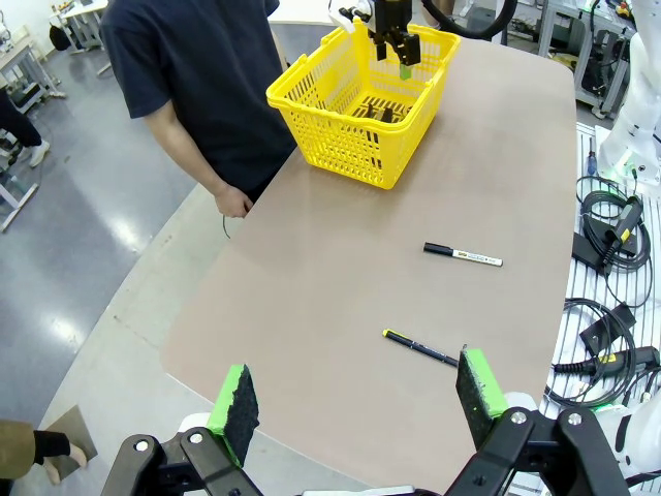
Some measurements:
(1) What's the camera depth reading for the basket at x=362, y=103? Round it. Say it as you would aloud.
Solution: Eighty-three centimetres.
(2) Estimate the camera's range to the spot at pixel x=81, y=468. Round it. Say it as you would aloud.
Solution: One hundred twenty-three centimetres.
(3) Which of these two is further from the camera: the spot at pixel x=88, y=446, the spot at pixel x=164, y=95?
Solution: The spot at pixel x=88, y=446.
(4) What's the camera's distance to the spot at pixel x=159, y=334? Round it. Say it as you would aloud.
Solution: One hundred fifty-seven centimetres.
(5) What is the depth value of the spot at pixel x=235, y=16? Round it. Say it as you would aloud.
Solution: Sixty-four centimetres.
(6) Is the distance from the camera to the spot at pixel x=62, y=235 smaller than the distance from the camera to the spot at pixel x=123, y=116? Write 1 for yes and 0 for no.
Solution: 1
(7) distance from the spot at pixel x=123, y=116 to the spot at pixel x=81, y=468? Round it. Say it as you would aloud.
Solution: Two hundred sixty centimetres.
